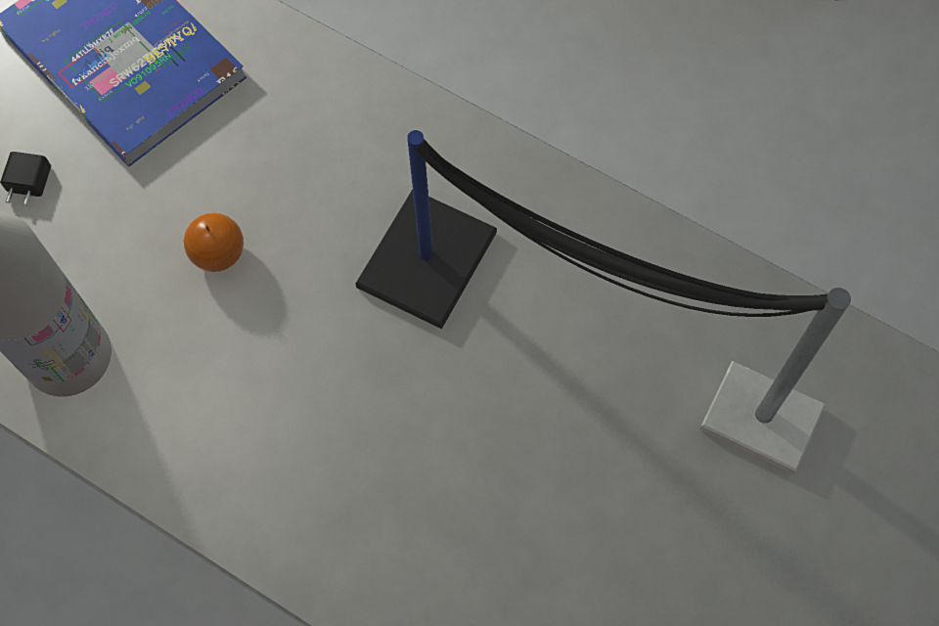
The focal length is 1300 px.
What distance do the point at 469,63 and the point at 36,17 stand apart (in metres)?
0.88

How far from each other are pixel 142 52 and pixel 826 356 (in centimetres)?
78.9

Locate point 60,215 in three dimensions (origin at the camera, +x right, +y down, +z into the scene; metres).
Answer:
(-0.428, -0.102, 1.363)

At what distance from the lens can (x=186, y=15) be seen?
4.690 ft

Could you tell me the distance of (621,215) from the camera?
4.451ft

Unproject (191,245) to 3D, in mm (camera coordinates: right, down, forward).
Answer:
(-277, -67, 1296)

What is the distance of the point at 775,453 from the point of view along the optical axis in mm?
1242

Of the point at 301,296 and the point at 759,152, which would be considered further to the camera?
the point at 759,152

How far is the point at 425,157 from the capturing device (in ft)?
3.67

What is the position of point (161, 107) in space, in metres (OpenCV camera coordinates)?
(-0.327, -0.219, 1.385)

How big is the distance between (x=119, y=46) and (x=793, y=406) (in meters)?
0.81

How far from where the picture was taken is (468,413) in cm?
127.6

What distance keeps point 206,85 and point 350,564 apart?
53.8 cm

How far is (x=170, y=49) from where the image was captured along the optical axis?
4.635 ft

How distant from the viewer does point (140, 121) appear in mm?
1379

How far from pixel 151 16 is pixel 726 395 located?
2.433 ft

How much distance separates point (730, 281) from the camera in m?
1.33

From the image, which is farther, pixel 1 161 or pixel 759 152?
pixel 759 152

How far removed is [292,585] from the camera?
1214mm

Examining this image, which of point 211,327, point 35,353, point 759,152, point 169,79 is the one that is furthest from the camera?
point 759,152

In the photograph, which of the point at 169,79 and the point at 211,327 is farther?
the point at 169,79

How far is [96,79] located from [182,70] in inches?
3.64

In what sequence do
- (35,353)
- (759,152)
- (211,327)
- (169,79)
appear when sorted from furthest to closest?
(759,152) > (169,79) > (211,327) > (35,353)
